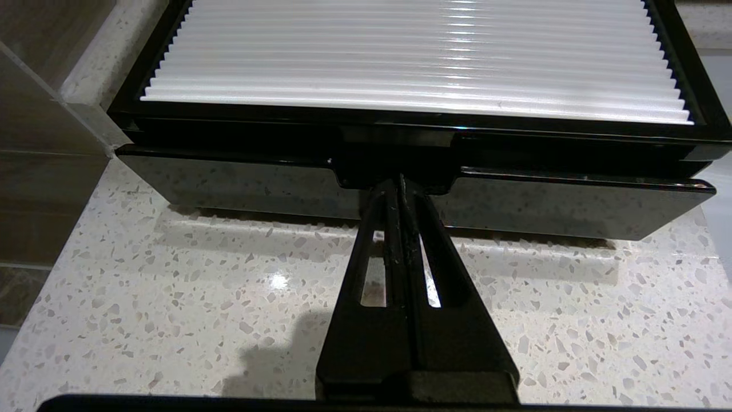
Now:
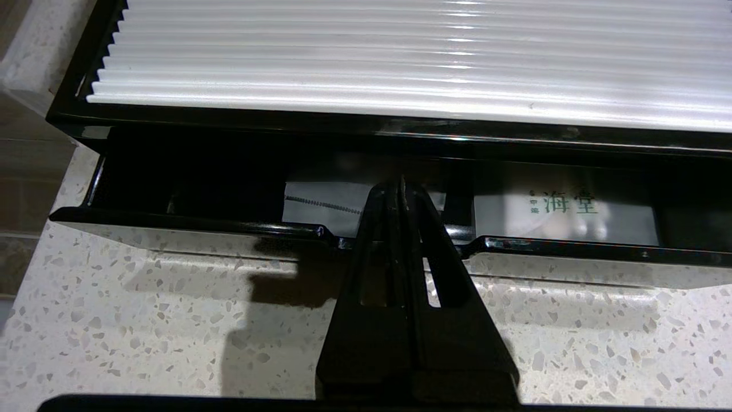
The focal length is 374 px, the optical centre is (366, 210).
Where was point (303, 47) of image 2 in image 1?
[318, 63]
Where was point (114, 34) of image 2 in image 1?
[165, 53]
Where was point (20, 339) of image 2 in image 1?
[42, 323]
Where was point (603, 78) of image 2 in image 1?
[556, 85]
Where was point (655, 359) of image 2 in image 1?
[630, 343]
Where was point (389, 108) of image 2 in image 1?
[386, 105]
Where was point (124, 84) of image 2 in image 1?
[171, 89]
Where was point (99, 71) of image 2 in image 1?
[151, 79]
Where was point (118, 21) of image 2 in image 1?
[168, 44]
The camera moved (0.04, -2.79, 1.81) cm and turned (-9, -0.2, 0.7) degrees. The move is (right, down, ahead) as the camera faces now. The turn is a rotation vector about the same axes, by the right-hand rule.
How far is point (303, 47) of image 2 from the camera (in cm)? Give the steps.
In image 1: (318, 63)
Lens distortion: small
Corrected for the turn = (318, 63) rotated by (9, 0.2, -0.7) degrees = (313, -9)
Disparity in y = -9 − 47 = -56 px
Pixels from centre = -9 − 210 = -219 px
Depth = (focal length × move down − pixels from centre × move ahead) ÷ disparity = (374 × (-2.79) − (-219) × 1.81) ÷ (-56) = (-1043.46 − (-396.39)) ÷ (-56) = -647.07 ÷ (-56) = 11.6 cm
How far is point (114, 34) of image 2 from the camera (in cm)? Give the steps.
In image 1: (165, 53)
Lens distortion: small
Corrected for the turn = (165, 53) rotated by (9, 0.2, -0.7) degrees = (147, -18)
Disparity in y = -18 − 34 = -52 px
Pixels from centre = -18 − 210 = -228 px
Depth = (focal length × move down − pixels from centre × move ahead) ÷ disparity = (374 × (-2.79) − (-228) × 1.81) ÷ (-52) = (-1043.46 − (-412.68)) ÷ (-52) = -630.78 ÷ (-52) = 12.1 cm
